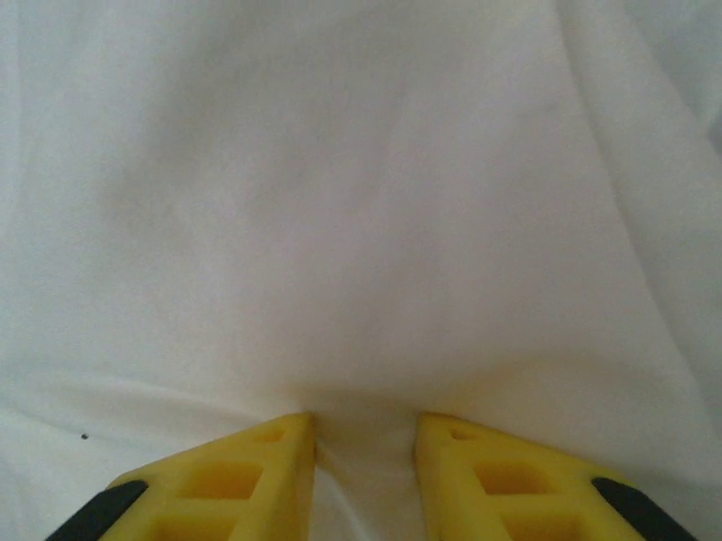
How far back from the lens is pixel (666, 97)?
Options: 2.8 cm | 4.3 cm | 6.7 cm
6.7 cm
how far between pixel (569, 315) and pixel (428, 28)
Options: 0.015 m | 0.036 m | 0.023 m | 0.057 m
0.057 m
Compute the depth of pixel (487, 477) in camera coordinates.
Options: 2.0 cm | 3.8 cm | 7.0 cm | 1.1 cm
7.0 cm
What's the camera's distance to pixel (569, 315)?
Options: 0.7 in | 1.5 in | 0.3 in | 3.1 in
3.1 in
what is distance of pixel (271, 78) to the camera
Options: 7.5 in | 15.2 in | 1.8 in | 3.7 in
3.7 in
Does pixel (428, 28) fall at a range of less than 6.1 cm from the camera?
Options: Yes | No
No
